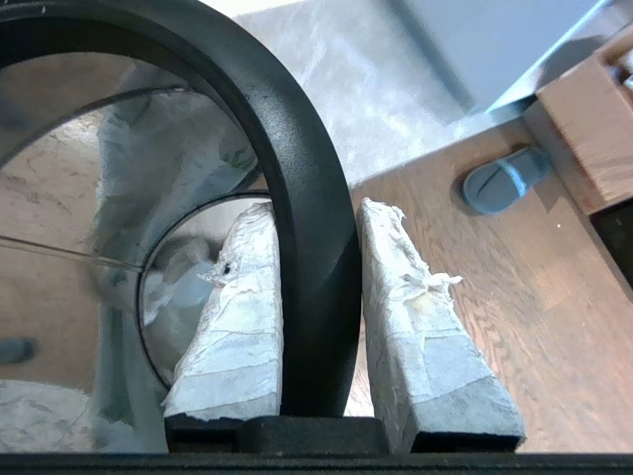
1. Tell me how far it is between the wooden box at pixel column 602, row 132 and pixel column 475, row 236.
About 35.2 cm, straight-line.
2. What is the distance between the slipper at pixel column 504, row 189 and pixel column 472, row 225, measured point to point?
roughly 10.4 cm
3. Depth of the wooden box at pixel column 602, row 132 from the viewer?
The wooden box at pixel column 602, row 132 sits about 97.2 cm away.
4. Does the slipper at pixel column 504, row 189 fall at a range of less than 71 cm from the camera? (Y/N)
N
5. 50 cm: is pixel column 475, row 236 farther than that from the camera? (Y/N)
Y
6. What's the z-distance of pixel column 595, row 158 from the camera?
The depth is 99.6 cm.
